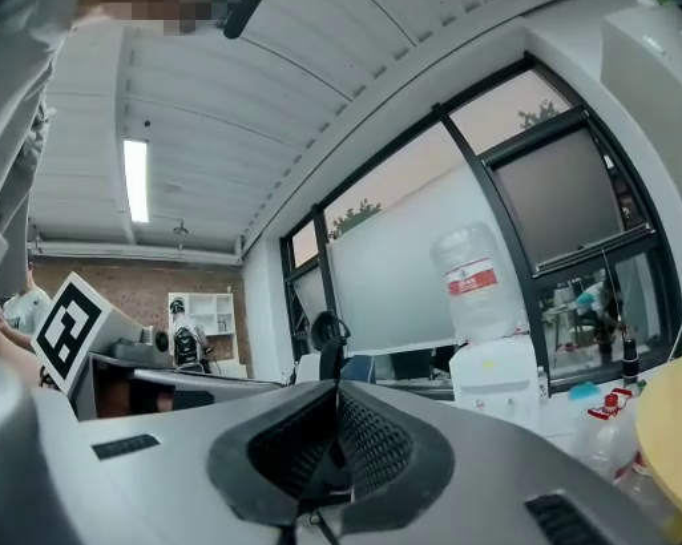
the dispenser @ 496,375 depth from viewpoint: 504 mm
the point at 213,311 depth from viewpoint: 2784 mm
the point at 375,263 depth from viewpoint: 1786 mm
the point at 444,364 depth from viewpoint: 1506 mm
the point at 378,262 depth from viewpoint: 1766 mm
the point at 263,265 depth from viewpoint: 2777 mm
